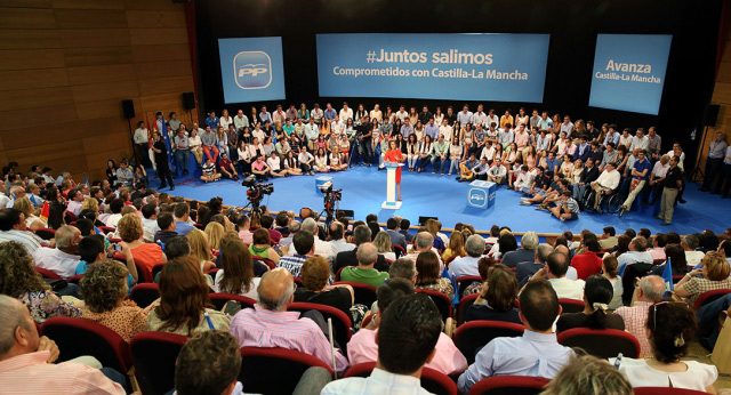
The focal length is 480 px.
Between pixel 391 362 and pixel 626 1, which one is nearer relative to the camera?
pixel 391 362

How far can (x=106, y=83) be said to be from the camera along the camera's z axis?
11602mm

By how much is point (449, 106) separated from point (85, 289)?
12.7 m

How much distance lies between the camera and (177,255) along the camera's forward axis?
13.0ft

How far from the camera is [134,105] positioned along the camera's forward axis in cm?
1220

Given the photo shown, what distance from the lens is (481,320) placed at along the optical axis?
2.96 metres

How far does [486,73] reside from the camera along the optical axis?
45.3ft

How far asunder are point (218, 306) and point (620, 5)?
1241cm

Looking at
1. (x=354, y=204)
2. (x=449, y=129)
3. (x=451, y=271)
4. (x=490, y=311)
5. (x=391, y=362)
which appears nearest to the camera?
(x=391, y=362)

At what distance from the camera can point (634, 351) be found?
9.23ft

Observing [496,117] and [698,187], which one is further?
[496,117]

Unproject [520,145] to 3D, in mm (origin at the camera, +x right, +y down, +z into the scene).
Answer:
(3844, -1291, 11938)

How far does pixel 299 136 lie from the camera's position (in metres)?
13.3

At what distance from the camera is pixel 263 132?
1300cm

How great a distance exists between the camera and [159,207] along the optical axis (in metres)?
7.09

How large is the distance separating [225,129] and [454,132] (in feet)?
20.4

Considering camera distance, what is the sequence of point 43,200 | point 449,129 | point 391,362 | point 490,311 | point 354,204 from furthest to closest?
point 449,129, point 354,204, point 43,200, point 490,311, point 391,362

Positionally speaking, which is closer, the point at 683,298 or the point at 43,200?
the point at 683,298

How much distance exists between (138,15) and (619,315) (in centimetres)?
1273

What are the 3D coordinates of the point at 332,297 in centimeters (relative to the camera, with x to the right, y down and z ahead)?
(-21, 65, 312)

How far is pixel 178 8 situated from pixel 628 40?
37.8 ft

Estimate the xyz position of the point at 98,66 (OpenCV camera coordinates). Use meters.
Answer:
(-6.32, -3.10, 11.39)

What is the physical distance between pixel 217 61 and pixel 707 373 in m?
14.0
